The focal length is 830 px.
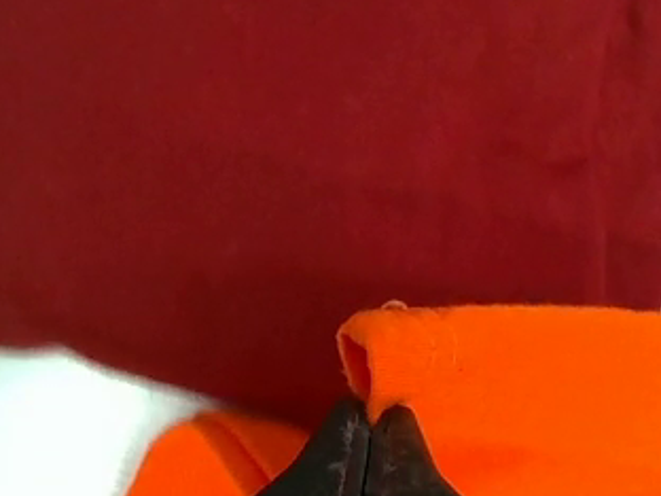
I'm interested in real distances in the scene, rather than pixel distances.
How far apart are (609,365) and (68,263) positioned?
0.136 meters

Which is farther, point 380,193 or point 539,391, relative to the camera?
point 380,193

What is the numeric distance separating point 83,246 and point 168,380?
0.128 feet

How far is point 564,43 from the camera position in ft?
0.758

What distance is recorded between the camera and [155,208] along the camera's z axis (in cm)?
21.2

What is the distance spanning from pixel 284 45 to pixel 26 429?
0.401ft

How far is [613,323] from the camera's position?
0.204 metres

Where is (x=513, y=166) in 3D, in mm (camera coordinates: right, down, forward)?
(51, -22, 228)

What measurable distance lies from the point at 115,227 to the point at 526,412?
11.1 cm

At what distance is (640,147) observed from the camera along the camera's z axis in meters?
0.243

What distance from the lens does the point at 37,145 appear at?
0.212 meters

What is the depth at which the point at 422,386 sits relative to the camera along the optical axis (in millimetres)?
182

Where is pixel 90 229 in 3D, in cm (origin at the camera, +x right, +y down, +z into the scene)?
(-5.8, -0.4, 21.0)

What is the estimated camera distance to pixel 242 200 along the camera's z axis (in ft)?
0.707

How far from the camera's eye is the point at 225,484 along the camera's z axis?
0.216m

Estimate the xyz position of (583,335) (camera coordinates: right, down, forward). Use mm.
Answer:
(64, 22, 202)

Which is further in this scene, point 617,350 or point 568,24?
point 568,24

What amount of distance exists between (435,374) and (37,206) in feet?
0.343

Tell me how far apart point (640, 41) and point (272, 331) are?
0.138 meters

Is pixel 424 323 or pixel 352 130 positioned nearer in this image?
pixel 424 323

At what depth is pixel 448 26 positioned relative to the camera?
0.226 meters
